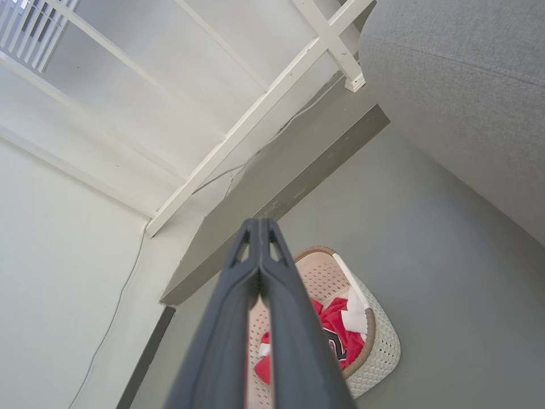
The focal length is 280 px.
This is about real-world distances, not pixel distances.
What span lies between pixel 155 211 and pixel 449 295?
904mm

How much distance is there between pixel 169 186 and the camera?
107.3 cm

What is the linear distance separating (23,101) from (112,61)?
30.3 centimetres

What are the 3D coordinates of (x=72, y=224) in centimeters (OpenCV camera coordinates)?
(-66.0, 6.7, 85.7)

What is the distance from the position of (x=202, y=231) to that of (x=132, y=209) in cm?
27.7

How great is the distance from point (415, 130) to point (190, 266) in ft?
2.774

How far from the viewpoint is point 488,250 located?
1.507 ft

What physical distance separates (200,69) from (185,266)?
730 millimetres

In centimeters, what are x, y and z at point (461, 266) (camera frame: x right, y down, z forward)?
(30.9, 10.1, 47.3)

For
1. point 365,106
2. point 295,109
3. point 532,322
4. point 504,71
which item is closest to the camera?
point 504,71

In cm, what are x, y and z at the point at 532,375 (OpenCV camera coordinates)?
(32.3, 21.3, 35.2)

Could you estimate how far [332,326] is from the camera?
0.503m

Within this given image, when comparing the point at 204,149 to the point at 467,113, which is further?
the point at 204,149

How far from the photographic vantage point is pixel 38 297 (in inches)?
31.19

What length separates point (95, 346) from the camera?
891 mm

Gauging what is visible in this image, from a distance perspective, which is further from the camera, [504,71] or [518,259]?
[518,259]

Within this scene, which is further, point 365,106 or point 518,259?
point 365,106

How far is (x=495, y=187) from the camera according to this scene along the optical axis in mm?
317

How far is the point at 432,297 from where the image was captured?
0.480 metres

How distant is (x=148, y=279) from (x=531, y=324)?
3.403 ft

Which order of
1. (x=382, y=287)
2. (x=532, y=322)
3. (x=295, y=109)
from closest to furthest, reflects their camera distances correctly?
(x=532, y=322), (x=382, y=287), (x=295, y=109)

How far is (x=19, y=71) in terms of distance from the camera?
66.1cm

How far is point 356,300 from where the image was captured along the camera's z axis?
48.3 cm
